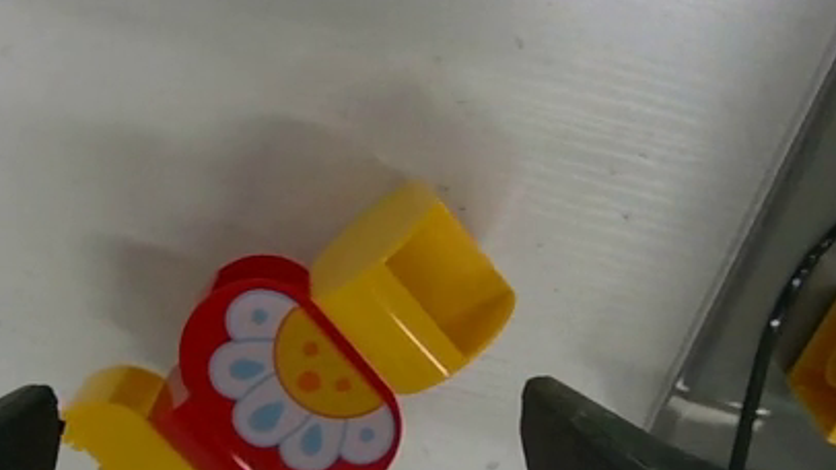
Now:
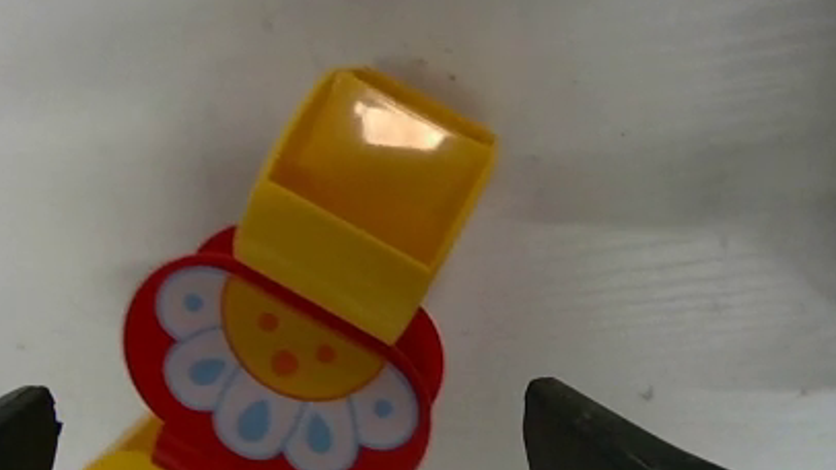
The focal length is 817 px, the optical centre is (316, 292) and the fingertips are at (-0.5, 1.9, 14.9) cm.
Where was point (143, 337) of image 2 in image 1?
[204, 328]
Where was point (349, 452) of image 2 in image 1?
[329, 459]
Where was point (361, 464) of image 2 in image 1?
out of view
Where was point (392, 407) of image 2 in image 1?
[374, 436]
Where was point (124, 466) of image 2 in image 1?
[111, 418]
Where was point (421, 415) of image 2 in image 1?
[391, 447]
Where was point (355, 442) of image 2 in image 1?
[336, 452]
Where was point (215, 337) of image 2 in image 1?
[264, 346]
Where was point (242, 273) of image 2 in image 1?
[308, 308]
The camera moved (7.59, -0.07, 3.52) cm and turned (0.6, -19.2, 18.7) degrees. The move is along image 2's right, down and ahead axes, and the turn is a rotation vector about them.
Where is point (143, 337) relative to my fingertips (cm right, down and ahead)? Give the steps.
Match in image 1: (204, 328)
Lens distortion: small
Without the rotation = (204, 328) rotated by (-0.6, 19.2, -18.7) degrees = (495, 326)
Shift in x = 495 − 143 = 352 px
Pixels from centre = 495 − 316 = 179 px
Depth = (focal length × move right − pixels from centre × move ahead) ÷ shift = (817 × 7.59 − 179 × 3.52) ÷ 352 = (6201.03 − 630.08) ÷ 352 = 5570.95 ÷ 352 = 15.8 cm
Right of the camera = (x − centre x) × depth ÷ focal length = (143 − 316) × 15.8 ÷ 817 = -3.3 cm
Down from the camera = (y − centre y) × depth ÷ focal length = (337 − 292) × 15.8 ÷ 817 = 0.9 cm
Offset = (right, down, depth) − fingertips = (-3.3, 0.9, 15.8) − (-0.5, 1.9, 14.9) = (-2.8, -1.0, 0.9) cm
Between the fingers? maybe
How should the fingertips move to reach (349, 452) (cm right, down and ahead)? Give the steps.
Match in image 1: (329, 459)
Lens distortion: small
Without the rotation = (329, 459) rotated by (-0.6, 19.2, -18.7) degrees = (671, 420)
Shift in x = 671 − 349 = 322 px
Pixels from centre = 671 − 316 = 355 px
Depth = (focal length × move right − pixels from centre × move ahead) ÷ shift = (817 × 7.59 − 355 × 3.52) ÷ 322 = (6201.03 − 1249.6) ÷ 322 = 4951.43 ÷ 322 = 15.4 cm
Right of the camera = (x − centre x) × depth ÷ focal length = (349 − 316) × 15.4 ÷ 817 = 0.6 cm
Down from the camera = (y − centre y) × depth ÷ focal length = (452 − 292) × 15.4 ÷ 817 = 3.0 cm
Offset = (right, down, depth) − fingertips = (0.6, 3.0, 15.4) − (-0.5, 1.9, 14.9) = (1.1, 1.1, 0.5) cm
Between the fingers? maybe
